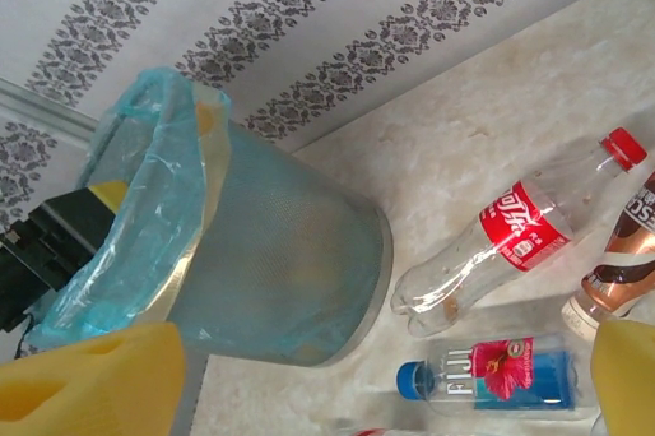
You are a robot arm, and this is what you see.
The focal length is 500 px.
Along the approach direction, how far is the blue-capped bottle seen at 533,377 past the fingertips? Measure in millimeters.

161

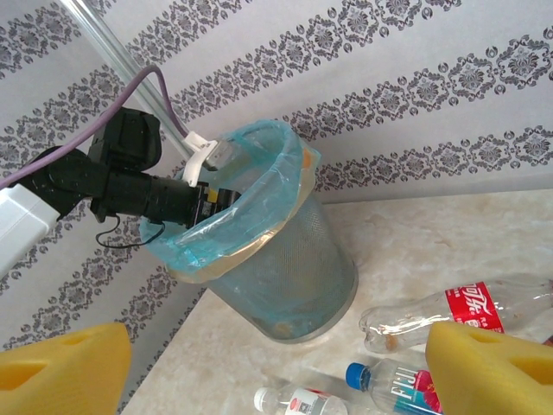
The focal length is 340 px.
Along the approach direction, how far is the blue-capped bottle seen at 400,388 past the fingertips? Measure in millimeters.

179

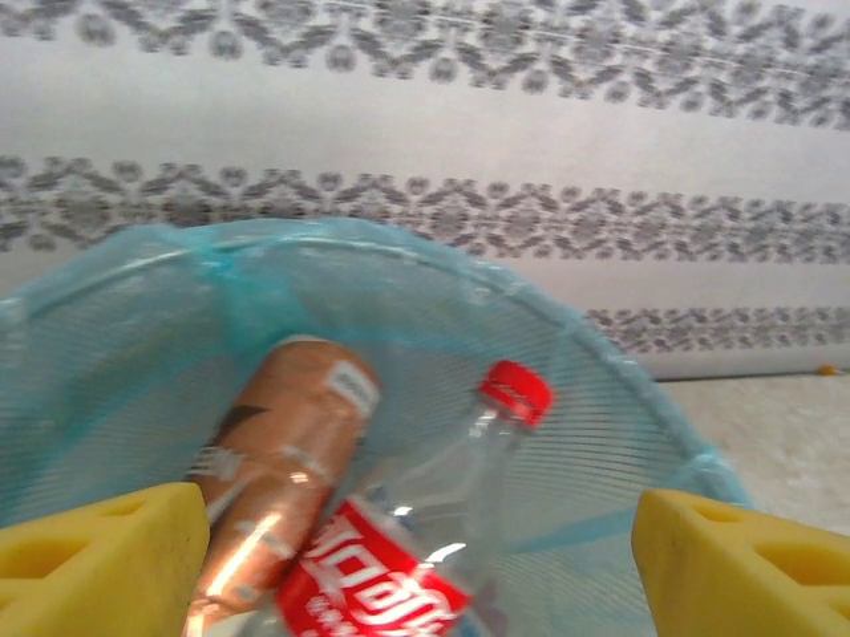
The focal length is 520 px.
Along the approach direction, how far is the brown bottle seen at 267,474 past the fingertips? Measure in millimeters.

83

